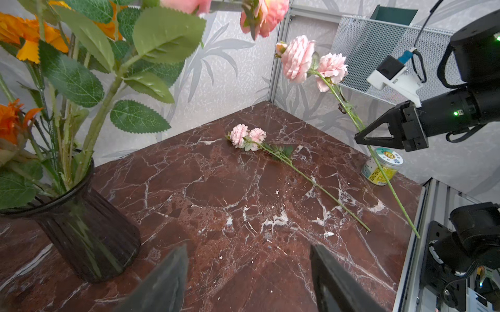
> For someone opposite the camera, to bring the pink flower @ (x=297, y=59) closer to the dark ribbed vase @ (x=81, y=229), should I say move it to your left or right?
right
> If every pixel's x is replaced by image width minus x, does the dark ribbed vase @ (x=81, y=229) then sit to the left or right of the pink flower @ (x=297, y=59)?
right
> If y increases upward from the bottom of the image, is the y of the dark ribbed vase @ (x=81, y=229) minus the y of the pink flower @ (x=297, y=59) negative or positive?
negative
